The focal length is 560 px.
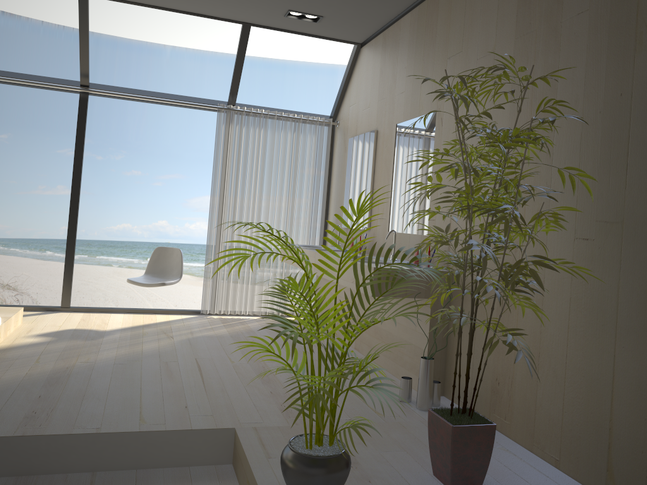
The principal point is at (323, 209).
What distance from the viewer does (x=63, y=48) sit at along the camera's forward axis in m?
14.4

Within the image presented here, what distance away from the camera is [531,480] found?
2357 millimetres

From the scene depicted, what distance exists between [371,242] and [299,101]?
11701 mm

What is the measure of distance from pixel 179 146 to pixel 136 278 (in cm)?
1099

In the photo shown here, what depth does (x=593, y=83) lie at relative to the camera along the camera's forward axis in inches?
97.9

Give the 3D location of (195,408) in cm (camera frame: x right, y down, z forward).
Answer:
(-66, 104, 291)

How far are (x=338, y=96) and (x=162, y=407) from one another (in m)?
3.78

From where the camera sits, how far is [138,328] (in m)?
4.74

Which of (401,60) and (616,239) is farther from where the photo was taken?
(401,60)

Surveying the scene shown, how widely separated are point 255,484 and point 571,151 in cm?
198

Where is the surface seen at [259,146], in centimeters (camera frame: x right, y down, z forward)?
(-64, -62, 561)

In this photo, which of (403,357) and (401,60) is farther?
(401,60)

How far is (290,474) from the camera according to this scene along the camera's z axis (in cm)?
194

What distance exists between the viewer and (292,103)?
15897 millimetres

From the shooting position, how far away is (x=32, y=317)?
484 centimetres

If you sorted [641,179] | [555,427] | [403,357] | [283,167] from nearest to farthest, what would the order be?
1. [641,179]
2. [555,427]
3. [403,357]
4. [283,167]

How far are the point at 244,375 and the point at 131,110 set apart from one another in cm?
1297

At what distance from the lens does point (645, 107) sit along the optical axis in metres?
2.21

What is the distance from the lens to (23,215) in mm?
13999

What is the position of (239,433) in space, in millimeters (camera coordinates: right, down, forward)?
(-393, 1054, 2623)

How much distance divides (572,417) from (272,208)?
3.72 meters

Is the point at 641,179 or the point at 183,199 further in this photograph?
the point at 183,199

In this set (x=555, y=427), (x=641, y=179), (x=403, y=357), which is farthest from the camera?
(x=403, y=357)
